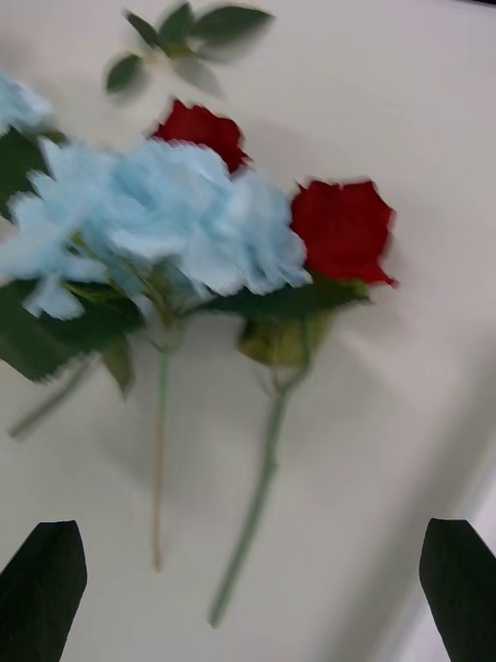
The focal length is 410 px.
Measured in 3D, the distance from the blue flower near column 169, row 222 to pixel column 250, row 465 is 175 mm.
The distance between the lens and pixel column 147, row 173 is 225 mm.
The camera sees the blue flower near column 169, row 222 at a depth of 227 mm.
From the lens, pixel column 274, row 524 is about 277 mm away.
